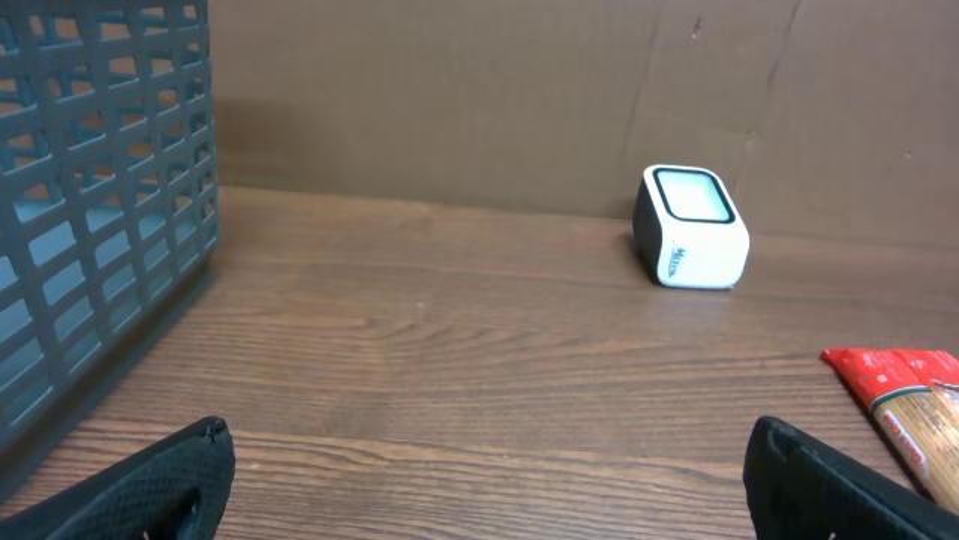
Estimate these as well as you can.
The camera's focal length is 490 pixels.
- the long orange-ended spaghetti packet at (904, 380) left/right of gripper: right
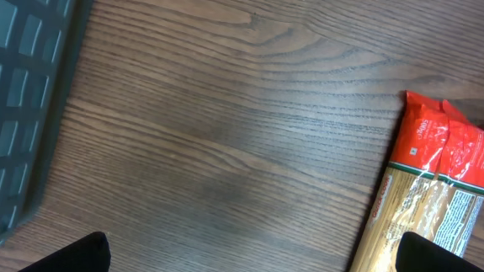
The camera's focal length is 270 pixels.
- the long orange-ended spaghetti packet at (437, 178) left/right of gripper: right
